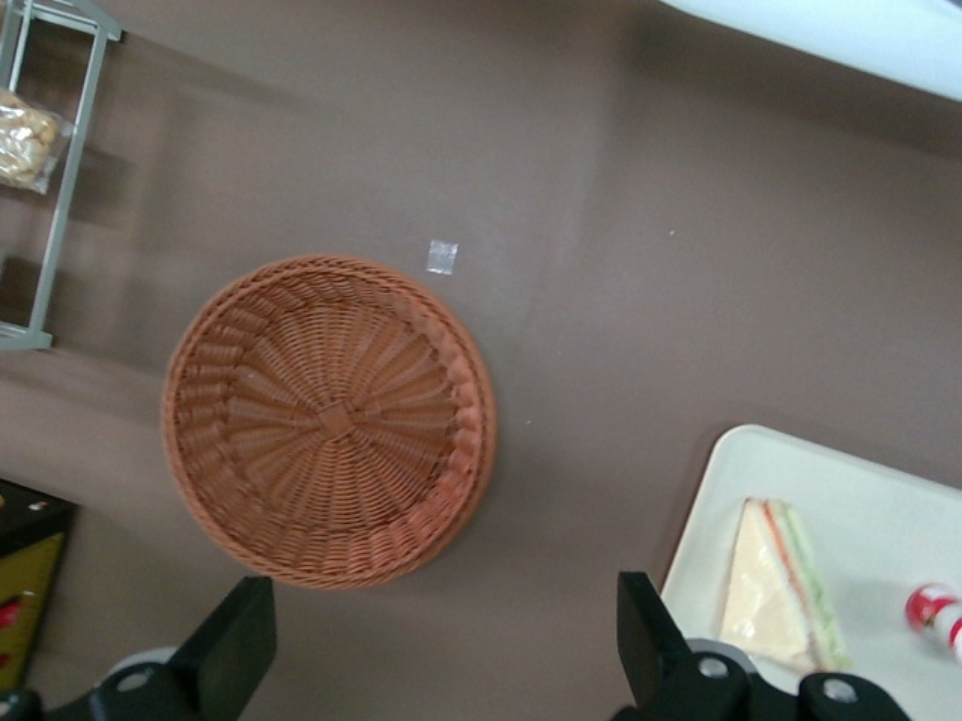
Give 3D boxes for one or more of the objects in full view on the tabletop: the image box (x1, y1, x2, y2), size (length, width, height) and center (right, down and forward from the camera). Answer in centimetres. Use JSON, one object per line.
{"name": "round wicker basket", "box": [162, 255, 496, 587], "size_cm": [28.5, 28.2, 5.8], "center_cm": [-13.3, 5.5, 53.4]}

